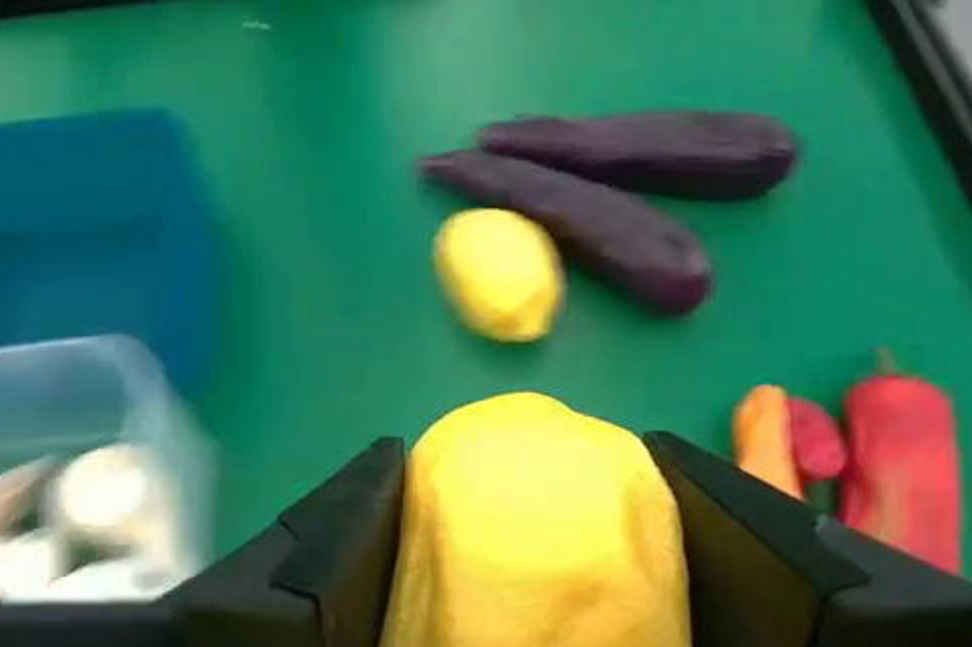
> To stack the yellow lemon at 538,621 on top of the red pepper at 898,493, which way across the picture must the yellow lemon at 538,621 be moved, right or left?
Right
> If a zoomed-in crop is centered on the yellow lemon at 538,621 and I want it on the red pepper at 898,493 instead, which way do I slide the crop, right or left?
Right
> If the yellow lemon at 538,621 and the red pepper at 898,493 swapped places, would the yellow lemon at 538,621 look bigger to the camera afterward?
No
